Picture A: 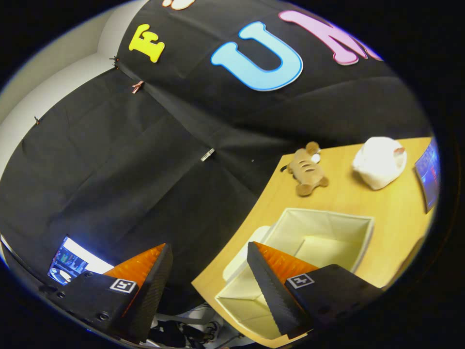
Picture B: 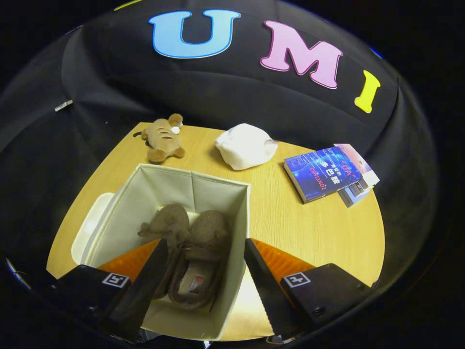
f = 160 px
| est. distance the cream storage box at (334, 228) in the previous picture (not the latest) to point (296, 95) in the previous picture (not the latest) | 55.2 centimeters. |
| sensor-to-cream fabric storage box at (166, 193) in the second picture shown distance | 28.6 centimeters. |
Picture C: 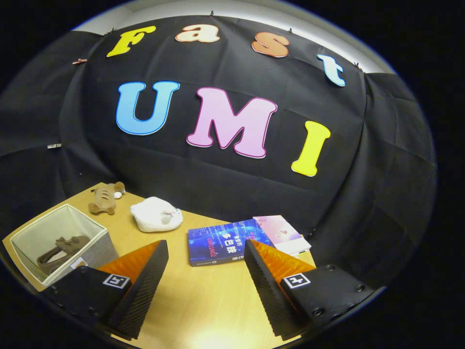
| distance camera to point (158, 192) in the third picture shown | 77.0 centimeters. |
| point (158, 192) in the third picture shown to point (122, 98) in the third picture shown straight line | 63.2 centimeters. |
